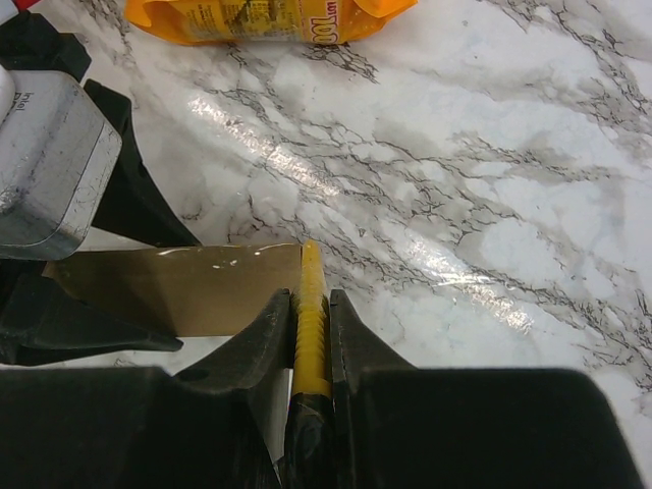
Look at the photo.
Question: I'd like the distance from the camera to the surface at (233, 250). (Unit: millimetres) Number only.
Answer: 221

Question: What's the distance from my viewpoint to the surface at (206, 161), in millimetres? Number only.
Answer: 322

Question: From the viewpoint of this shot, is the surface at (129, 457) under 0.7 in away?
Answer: No.

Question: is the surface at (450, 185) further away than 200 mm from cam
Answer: Yes.

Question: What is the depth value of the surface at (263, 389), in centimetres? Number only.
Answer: 7.2

